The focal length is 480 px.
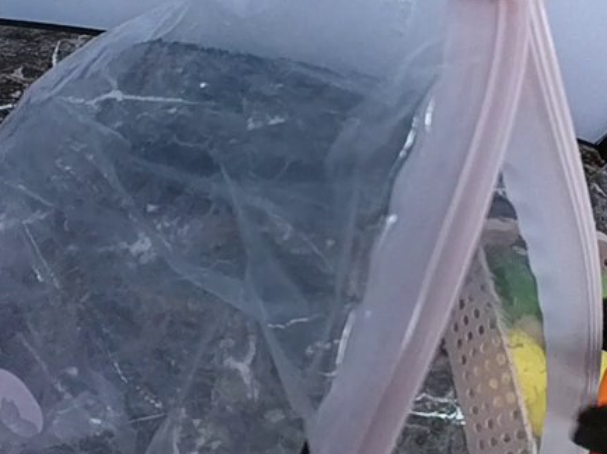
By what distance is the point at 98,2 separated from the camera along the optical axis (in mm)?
450

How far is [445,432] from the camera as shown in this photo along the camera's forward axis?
36.0 centimetres

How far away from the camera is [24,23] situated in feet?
1.44

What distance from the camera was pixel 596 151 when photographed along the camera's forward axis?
28.32 inches

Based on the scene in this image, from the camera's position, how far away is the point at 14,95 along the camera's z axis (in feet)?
1.24

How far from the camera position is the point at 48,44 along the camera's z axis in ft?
1.39

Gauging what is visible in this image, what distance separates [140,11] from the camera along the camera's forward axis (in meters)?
0.47

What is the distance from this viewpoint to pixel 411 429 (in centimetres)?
35.3

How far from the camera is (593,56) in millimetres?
580
